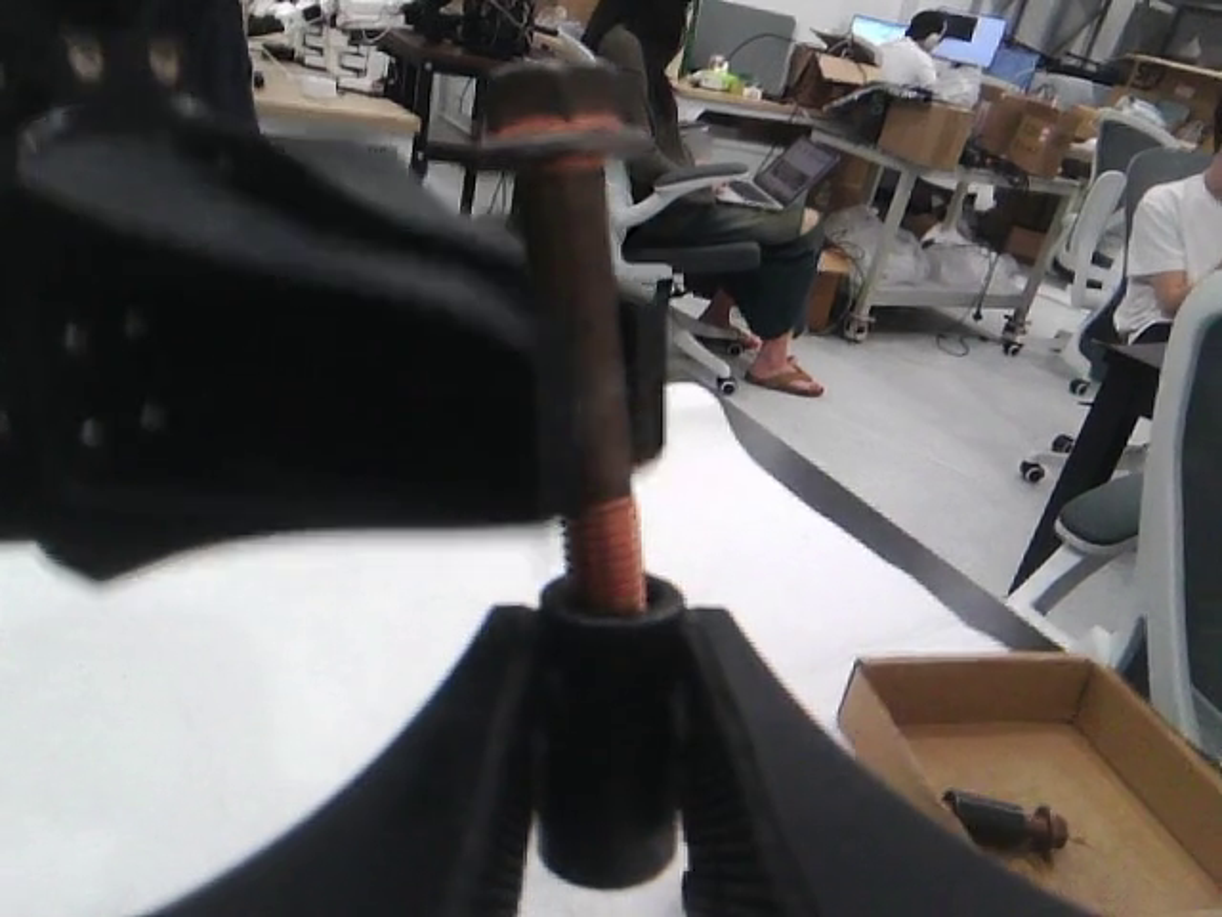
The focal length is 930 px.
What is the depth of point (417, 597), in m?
0.52
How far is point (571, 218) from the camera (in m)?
0.10
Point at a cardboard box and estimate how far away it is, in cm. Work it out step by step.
Location: (923, 132)
Opposite edges: (887, 122), (964, 142)
Size in pixels = √((964 − 887)² + (142 − 122)²) = 80 px
True size ≈ 29.3 cm
Distance from the camera = focal length × true size ÷ size in pixels = 930 × 29.3 ÷ 80 = 340.6 cm
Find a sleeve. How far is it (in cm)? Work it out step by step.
Location: (1156, 243)
Opposite edges: (1149, 194), (1157, 274)
Size in pixels = √((1157 − 1149)² + (274 − 194)²) = 80 px
True size ≈ 22.7 cm
Distance from the camera = focal length × true size ÷ size in pixels = 930 × 22.7 ÷ 80 = 263.9 cm
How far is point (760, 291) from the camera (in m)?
2.90
